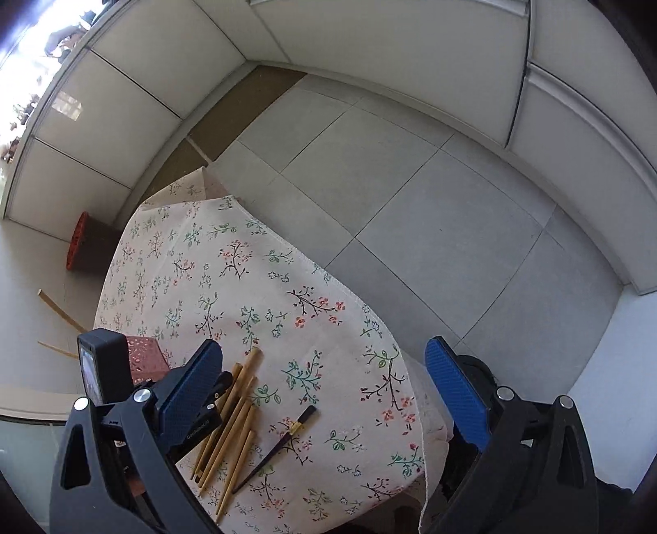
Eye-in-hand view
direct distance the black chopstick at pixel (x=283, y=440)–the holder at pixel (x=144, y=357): 23 cm
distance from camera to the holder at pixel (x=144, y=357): 28 cm
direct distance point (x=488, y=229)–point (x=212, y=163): 88 cm
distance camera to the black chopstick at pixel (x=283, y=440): 22 cm
